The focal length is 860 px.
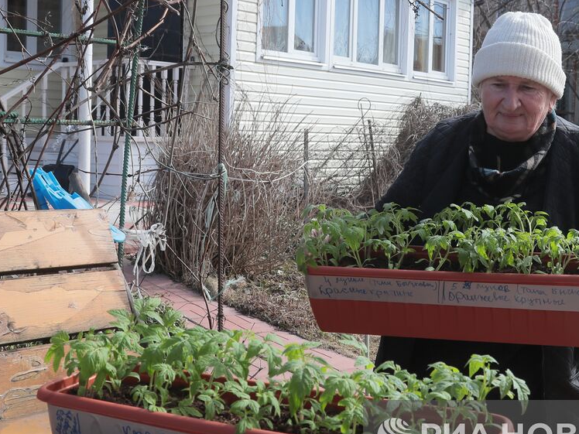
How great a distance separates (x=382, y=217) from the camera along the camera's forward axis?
2150 millimetres

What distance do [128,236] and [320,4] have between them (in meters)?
6.71

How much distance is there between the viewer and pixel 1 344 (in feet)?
7.15

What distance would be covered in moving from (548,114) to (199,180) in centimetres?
425

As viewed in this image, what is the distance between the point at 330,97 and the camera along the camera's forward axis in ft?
39.5

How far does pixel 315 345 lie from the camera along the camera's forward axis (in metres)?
1.47

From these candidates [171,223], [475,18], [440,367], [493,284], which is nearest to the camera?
[440,367]

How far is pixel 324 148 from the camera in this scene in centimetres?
1182

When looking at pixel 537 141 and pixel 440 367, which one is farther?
pixel 537 141

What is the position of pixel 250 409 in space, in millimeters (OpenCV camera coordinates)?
(-62, 311, 1396)

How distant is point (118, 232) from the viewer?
482 centimetres

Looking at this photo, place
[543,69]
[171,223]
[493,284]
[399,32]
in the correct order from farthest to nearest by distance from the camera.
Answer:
1. [399,32]
2. [171,223]
3. [543,69]
4. [493,284]

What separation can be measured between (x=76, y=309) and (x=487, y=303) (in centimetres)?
110

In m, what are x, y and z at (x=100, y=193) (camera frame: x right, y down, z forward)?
(-2.08, -0.26, 9.67)

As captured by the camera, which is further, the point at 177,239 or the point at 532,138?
the point at 177,239

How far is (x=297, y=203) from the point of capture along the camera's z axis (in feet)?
25.3

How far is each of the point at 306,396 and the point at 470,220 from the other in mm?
916

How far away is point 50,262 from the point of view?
2.33m

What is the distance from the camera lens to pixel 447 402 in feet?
4.41

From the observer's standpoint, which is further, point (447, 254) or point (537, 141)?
point (537, 141)

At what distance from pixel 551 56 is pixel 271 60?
870 centimetres

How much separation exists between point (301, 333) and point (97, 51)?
264 inches

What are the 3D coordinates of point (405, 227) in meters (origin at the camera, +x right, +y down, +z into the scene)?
(0.34, 0.03, 2.45)
